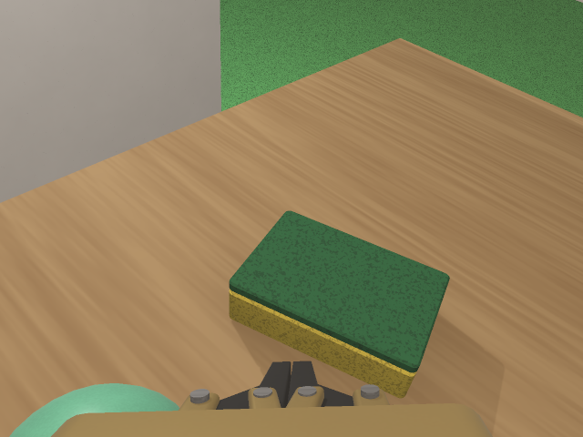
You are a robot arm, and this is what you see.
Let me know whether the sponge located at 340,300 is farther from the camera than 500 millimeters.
nope

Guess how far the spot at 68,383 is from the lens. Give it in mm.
223 millimeters

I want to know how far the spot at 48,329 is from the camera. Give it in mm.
243 millimeters

